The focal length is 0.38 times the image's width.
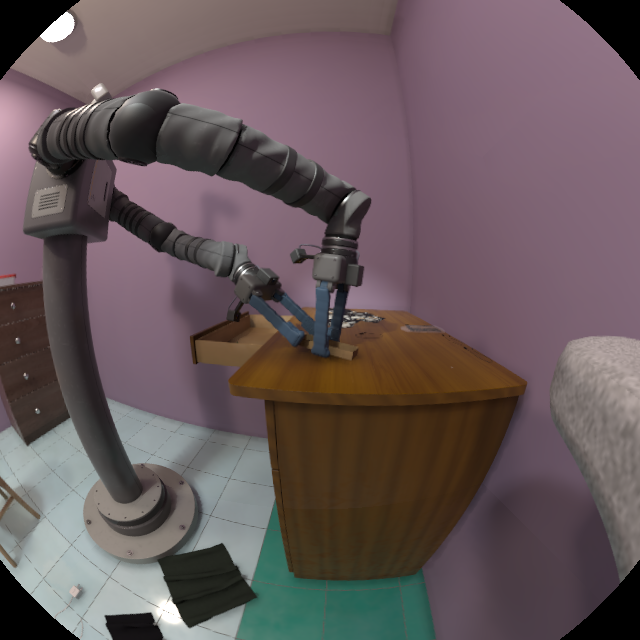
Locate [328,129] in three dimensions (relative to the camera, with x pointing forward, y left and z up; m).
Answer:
(0.911, -0.041, 0.921)

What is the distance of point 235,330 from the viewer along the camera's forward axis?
2.910 ft

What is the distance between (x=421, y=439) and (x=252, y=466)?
99.0cm

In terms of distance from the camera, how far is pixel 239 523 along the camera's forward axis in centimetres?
65.3

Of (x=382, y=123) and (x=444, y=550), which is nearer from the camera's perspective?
(x=444, y=550)

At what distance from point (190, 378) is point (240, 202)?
0.972 metres

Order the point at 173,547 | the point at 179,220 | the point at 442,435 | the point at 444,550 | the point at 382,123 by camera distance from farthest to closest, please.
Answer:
the point at 179,220 → the point at 382,123 → the point at 173,547 → the point at 444,550 → the point at 442,435

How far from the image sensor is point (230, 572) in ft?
1.409

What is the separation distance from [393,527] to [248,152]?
68.6cm

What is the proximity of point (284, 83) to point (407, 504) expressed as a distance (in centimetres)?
176.5

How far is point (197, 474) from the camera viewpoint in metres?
0.872

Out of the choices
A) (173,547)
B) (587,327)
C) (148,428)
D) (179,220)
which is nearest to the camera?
(587,327)

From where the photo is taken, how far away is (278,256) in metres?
1.045

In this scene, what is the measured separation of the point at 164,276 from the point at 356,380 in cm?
121.8

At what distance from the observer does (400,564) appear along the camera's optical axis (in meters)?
0.403

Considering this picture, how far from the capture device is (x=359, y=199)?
345mm

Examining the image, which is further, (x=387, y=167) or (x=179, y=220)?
(x=179, y=220)

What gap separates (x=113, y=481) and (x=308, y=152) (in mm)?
1547

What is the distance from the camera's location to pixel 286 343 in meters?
0.501

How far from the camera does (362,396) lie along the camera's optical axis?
290 mm

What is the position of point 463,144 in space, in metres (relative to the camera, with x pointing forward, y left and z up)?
(0.451, -0.392, 0.479)

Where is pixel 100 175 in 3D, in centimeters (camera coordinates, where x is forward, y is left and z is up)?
(38.1, 61.0, 40.2)

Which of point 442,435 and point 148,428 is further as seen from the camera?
point 148,428
